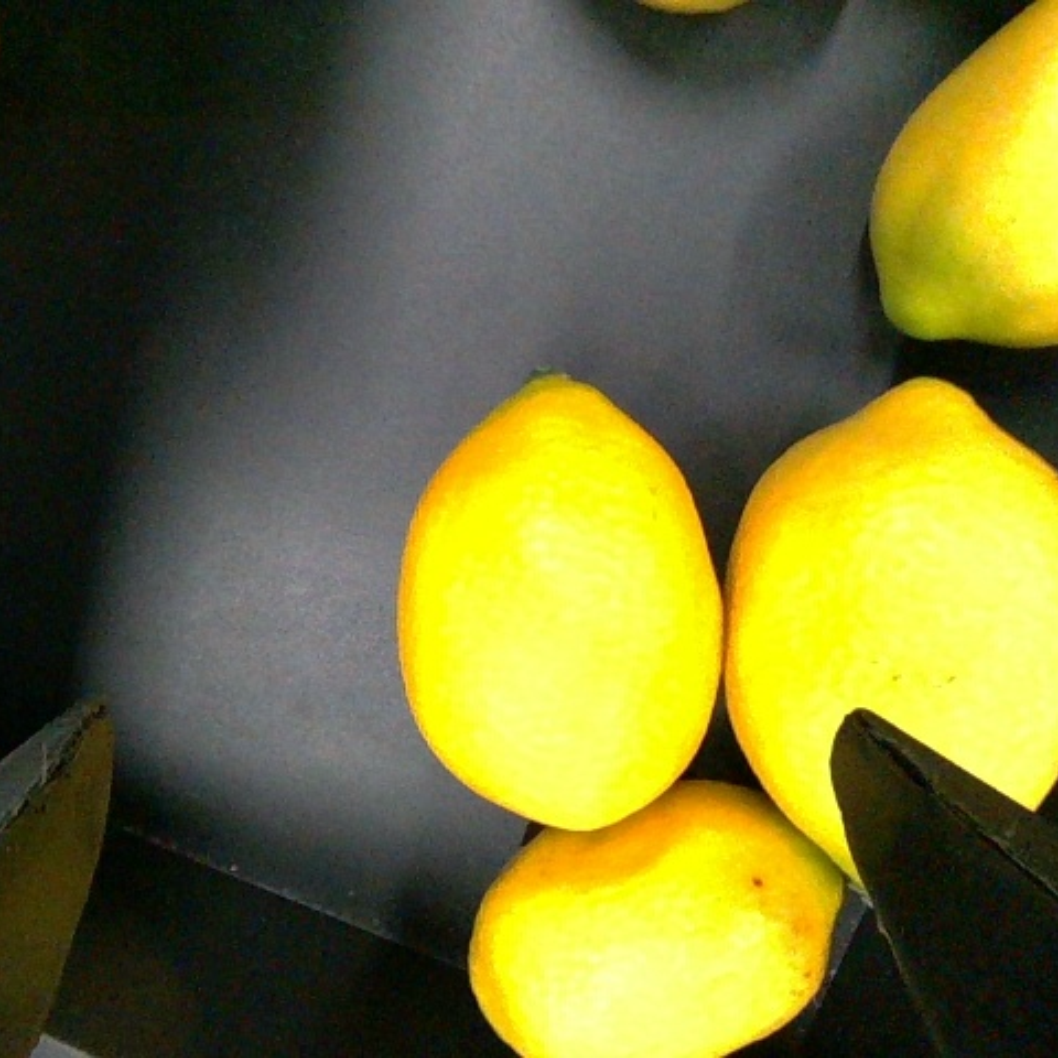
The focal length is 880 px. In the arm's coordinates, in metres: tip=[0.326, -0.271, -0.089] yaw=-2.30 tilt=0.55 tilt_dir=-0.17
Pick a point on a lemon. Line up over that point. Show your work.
Lemon: at (558, 583)
Going straight down, the gripper lands at: (537, 654)
Gap right in the picture ≈ 0.003 m
Gap up in the picture ≈ 0.012 m
Picture right, in the arm's axes = (cos(yaw), sin(yaw)) = (cos(-2.30), sin(-2.30)) = (-0.666, -0.746)
Picture up, in the arm's axes = (-sin(yaw), cos(yaw)) = (0.746, -0.666)
Move = gap right × picture right + gap up × picture up = 0.003 × (-0.666, -0.746) + 0.012 × (0.746, -0.666) = (0.007, -0.010) m
New position = tip + move = (0.326, -0.271) + (0.007, -0.010) = (0.333, -0.281) m
Distance to move = √(0.007² + (-0.010)²) = 0.012 m
Already lined up (within 0.02 m)? 0.012 < 0.02, so yes
